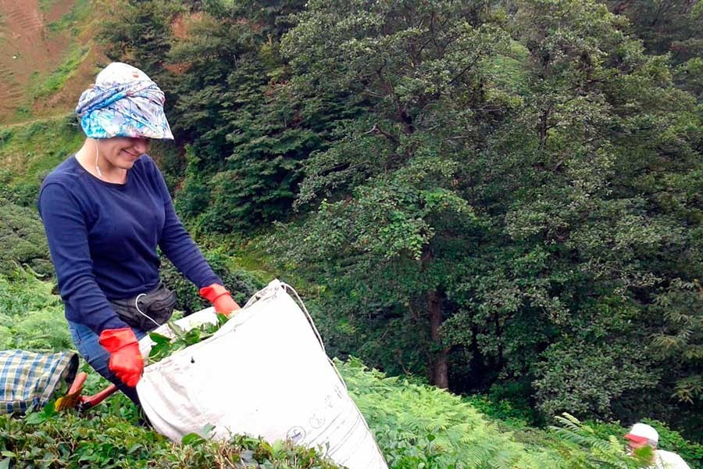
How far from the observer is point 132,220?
235 centimetres

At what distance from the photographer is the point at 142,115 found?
219 cm

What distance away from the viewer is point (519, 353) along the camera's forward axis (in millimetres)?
12039

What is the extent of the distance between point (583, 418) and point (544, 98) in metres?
6.33

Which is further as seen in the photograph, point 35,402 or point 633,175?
point 633,175

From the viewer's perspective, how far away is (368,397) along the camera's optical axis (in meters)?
4.04

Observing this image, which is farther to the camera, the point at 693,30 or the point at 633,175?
the point at 693,30

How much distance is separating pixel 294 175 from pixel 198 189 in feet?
17.0

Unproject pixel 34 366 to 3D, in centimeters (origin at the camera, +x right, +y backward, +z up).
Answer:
(-136, -247, -57)

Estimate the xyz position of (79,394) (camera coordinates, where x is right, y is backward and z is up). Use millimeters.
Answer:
(-1205, -2547, -707)

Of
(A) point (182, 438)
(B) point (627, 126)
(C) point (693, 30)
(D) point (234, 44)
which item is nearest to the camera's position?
(A) point (182, 438)

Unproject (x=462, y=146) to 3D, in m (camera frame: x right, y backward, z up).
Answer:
(2.40, -12.41, 1.90)

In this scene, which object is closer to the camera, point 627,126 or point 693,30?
point 627,126

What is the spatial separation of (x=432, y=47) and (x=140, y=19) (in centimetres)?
1722

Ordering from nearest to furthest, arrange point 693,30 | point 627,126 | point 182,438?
point 182,438, point 627,126, point 693,30

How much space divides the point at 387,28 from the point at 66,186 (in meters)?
10.9

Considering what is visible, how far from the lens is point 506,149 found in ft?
40.4

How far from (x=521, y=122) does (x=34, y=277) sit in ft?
32.1

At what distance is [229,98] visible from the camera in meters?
22.1

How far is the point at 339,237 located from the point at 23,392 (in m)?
8.98

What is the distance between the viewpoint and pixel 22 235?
47.5 ft

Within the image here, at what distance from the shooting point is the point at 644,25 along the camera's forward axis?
1970cm

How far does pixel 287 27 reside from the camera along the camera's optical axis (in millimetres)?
22297
